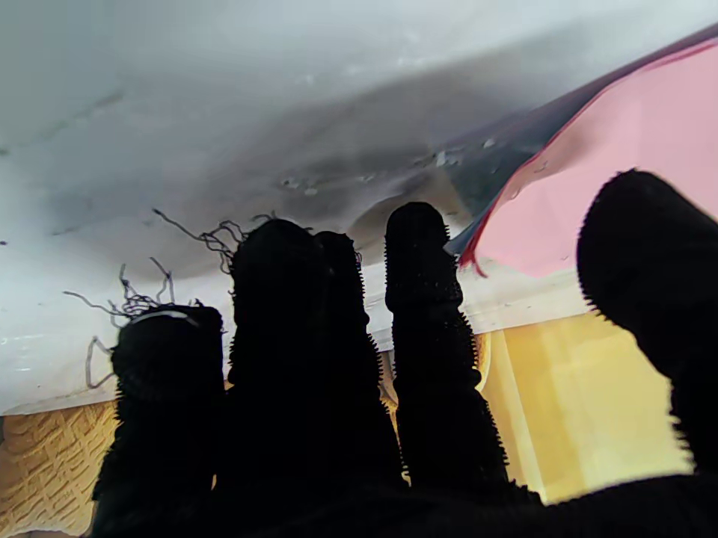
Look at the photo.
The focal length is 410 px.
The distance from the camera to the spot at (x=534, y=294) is 28.7 cm.
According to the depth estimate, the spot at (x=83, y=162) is 7.4 cm from the camera.
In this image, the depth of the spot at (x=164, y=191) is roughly 8.7 cm.
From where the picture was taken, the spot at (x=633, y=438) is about 41.6 cm away.
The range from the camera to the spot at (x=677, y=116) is 8.8 cm.
